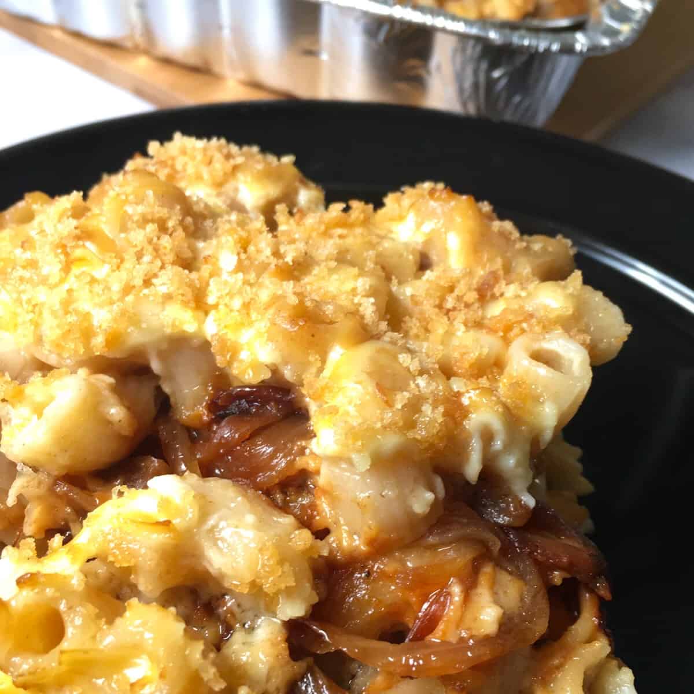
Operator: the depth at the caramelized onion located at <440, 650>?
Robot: That's 16.5 centimetres.
